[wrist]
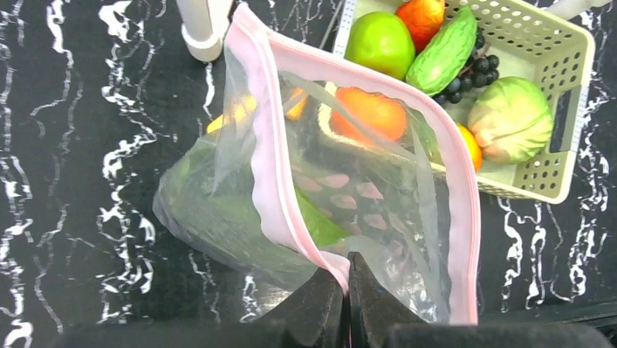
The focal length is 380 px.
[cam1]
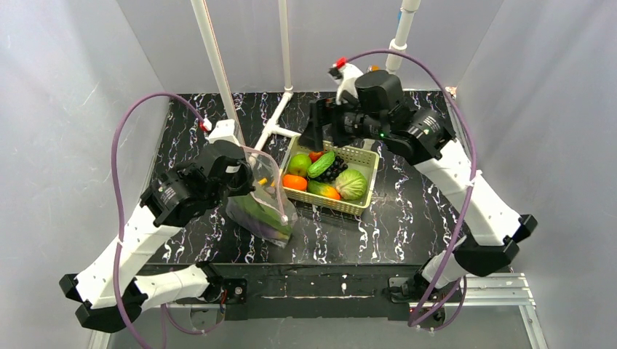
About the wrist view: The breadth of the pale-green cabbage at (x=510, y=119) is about 8.7 cm.
